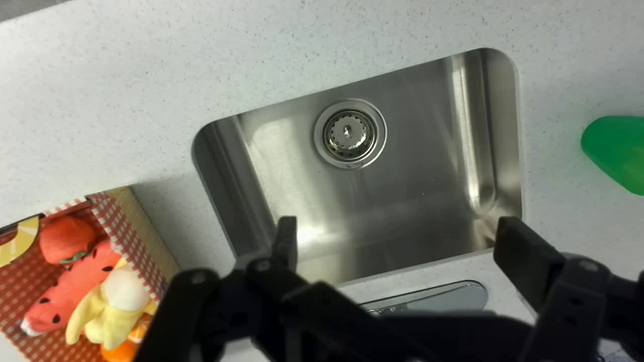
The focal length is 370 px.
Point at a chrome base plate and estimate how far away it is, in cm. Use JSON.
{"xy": [450, 297], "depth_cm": 51.2}
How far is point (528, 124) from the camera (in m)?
0.428
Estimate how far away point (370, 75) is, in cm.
40.2
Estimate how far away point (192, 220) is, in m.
0.466
